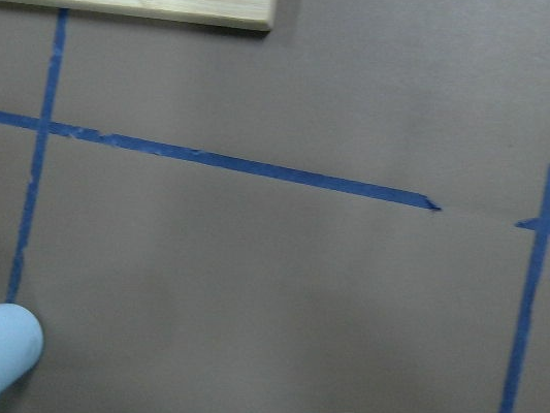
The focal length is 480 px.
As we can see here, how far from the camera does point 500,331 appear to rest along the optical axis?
344 millimetres

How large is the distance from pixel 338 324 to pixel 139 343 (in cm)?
15.9

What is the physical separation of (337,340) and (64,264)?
0.227 metres

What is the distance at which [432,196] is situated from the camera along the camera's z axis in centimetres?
35.0

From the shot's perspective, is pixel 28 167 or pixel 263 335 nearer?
pixel 263 335

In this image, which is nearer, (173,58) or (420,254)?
(420,254)

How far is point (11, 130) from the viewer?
0.400 metres

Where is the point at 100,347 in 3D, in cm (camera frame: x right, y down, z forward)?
(-14.0, 11.3, 38.9)

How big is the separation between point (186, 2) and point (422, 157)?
21.3 cm

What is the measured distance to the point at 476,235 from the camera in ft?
1.135

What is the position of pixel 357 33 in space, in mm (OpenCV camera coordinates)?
(62, -131, 358)

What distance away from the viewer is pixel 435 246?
350mm

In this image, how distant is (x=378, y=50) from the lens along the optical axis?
35.6 centimetres

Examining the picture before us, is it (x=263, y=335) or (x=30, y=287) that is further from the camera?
(x=30, y=287)

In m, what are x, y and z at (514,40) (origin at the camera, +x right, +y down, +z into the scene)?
(0.175, -0.121, 0.341)

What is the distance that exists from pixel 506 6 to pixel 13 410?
19.67 inches

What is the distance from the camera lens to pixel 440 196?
349mm

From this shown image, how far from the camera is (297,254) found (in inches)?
14.38

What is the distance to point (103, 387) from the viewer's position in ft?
1.275

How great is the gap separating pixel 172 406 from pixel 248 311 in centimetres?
9.7

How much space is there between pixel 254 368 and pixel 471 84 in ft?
0.882
